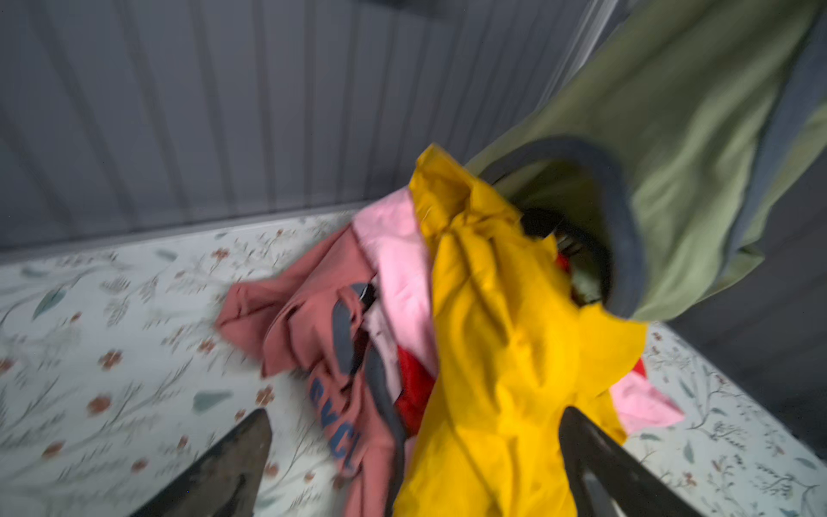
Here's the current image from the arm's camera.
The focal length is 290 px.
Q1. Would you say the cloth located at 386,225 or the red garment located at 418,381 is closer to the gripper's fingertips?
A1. red garment

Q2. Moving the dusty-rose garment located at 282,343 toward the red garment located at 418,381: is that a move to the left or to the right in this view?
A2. right

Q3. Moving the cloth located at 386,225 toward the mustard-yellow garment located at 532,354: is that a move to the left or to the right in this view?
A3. right

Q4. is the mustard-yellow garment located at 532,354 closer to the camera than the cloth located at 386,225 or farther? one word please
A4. closer

